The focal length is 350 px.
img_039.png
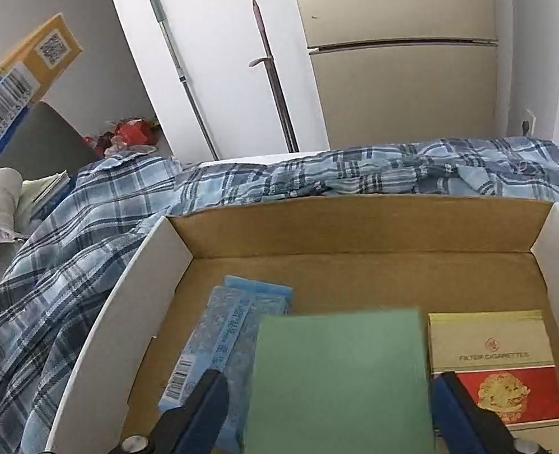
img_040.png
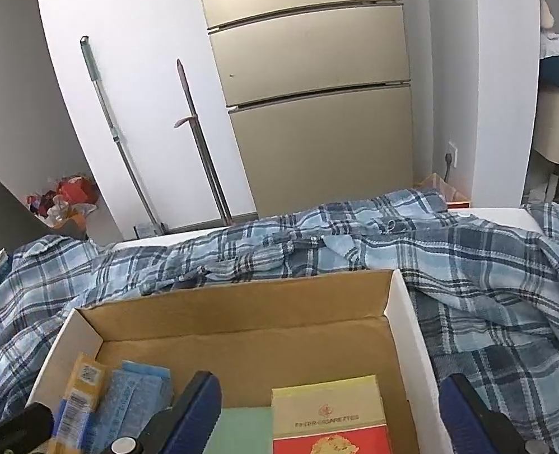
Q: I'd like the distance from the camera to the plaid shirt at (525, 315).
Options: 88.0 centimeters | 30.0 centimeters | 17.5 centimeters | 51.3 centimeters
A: 17.5 centimeters
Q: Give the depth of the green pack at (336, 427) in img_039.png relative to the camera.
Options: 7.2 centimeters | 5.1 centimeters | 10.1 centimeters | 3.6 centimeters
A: 10.1 centimeters
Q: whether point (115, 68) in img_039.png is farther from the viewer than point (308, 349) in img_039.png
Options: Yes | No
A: Yes
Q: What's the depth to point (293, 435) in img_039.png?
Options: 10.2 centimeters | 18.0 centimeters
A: 10.2 centimeters
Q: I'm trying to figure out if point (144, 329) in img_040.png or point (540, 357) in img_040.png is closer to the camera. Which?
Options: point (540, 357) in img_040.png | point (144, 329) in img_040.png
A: point (540, 357) in img_040.png
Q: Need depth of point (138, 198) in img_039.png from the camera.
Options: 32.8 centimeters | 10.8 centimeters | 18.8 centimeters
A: 32.8 centimeters
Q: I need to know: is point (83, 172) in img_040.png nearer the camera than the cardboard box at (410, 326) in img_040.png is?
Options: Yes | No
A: No
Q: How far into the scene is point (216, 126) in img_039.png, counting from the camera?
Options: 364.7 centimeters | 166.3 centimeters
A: 166.3 centimeters
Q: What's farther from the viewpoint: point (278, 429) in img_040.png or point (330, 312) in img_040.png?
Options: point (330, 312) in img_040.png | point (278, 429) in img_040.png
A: point (330, 312) in img_040.png
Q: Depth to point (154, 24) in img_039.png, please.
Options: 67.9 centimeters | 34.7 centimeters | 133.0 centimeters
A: 133.0 centimeters
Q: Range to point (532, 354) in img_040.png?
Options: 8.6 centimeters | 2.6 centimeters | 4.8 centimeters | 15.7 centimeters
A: 15.7 centimeters
